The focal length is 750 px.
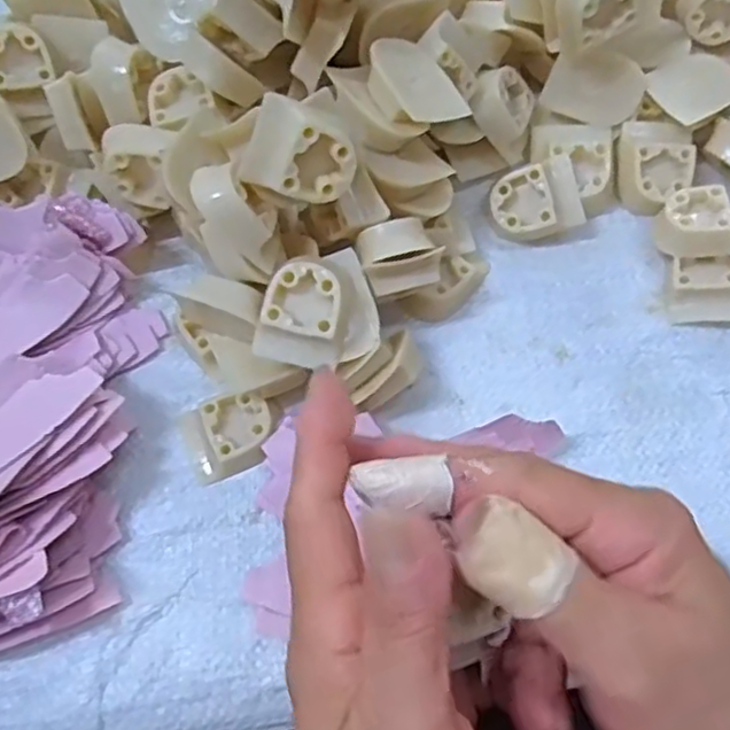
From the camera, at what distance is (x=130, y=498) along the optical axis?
334 millimetres

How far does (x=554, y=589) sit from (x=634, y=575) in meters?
0.024

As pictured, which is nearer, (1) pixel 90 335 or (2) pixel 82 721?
(2) pixel 82 721

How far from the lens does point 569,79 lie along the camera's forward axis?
1.227 feet

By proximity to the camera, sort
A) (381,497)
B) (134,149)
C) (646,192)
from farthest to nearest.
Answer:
(646,192), (134,149), (381,497)

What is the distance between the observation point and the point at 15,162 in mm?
348

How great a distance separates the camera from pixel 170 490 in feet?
1.103

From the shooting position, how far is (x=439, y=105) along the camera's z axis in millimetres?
329

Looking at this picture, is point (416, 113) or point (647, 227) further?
point (647, 227)

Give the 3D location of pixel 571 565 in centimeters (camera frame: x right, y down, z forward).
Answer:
(5.3, 5.1, 19.2)

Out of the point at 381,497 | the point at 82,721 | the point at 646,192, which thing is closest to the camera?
the point at 381,497

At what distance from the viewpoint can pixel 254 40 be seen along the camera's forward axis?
322mm

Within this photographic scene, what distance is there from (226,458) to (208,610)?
0.064 m

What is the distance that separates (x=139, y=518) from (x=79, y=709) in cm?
7.8

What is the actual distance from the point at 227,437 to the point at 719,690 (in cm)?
21.8

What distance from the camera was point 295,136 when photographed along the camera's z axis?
286 mm

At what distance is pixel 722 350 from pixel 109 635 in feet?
1.012

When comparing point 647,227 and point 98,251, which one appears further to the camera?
point 647,227

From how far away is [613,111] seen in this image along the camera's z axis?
1.250 feet

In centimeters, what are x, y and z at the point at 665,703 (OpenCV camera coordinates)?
(7.1, 8.0, 17.8)

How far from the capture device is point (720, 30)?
38.3cm

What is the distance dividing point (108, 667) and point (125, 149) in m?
0.221

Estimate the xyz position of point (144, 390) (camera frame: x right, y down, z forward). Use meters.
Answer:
(-0.104, 0.012, 0.353)
